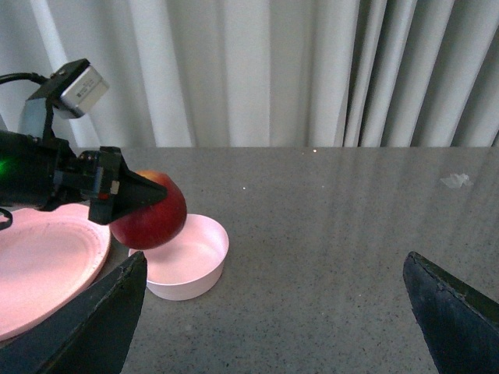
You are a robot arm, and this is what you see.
Which way should you move, and how far in each direction, so you point directly at the bowl at column 185, row 265? -> 9.2 cm left / 21.8 cm down.
Report the depth value at the apple at column 153, row 225. -> 32.4 cm.
Is the apple at column 153, row 225 further left than the gripper is? Yes or no? -> Yes.
